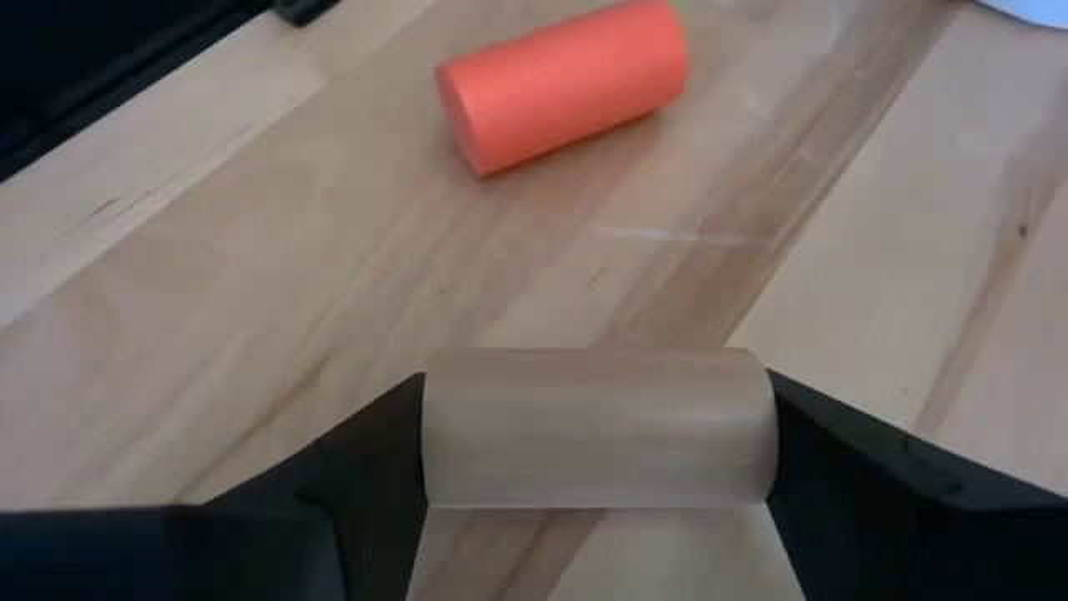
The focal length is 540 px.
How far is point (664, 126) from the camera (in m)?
0.16
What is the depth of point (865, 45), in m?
0.17
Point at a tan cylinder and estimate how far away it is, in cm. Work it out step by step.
Pixel: (564, 428)
Edge pixels: (423, 428), (776, 428)
Size in the image = 776 - 423 = 353 px
Actual size ≈ 6.0 cm
Depth = focal length × actual size / size in the image = 540 × 6.0 / 353 = 9.2 cm
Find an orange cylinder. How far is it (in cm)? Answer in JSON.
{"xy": [536, 92], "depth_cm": 12.9}
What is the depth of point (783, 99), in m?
0.16
